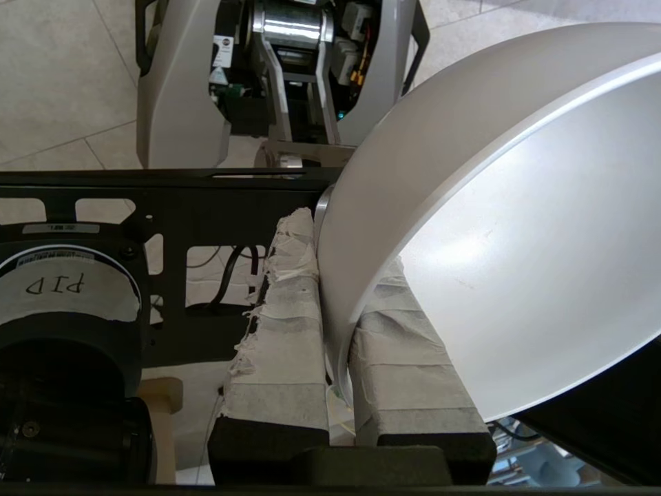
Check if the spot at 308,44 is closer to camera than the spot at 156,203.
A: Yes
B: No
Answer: B
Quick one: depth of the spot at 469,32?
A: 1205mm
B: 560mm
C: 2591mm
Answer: A
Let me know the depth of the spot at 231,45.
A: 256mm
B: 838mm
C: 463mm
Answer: B
